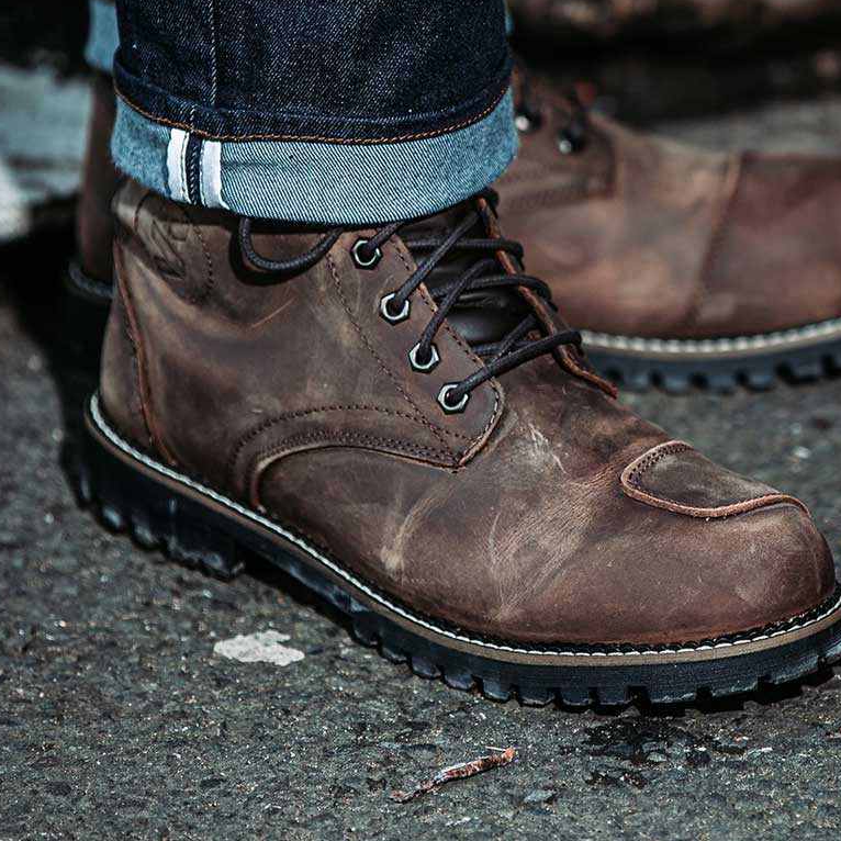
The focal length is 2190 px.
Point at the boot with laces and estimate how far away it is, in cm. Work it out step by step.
Position in the image: (436, 462)
Edges: (112, 309), (837, 654)
Size in the image = sqrt((837 - 112)^2 + (654 - 309)^2) = 803 px
True size: about 24.1 cm
Distance from the camera = focal length * true size / size in the image = 2190 * 24.1 / 803 = 65.7 cm
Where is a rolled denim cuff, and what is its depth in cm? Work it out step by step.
Position in the image: (316, 169)
Edges: (119, 166), (504, 169)
Size in the image = sqrt((504 - 119)^2 + (169 - 166)^2) = 385 px
True size: about 11.4 cm
Distance from the camera = focal length * true size / size in the image = 2190 * 11.4 / 385 = 64.8 cm
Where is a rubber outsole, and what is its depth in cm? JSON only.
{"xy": [676, 356], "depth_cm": 82.1}
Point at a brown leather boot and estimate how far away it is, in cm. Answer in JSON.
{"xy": [673, 249], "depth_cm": 81.8}
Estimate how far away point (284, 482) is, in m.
0.676
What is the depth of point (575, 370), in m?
0.671
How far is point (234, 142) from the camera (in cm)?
64.4
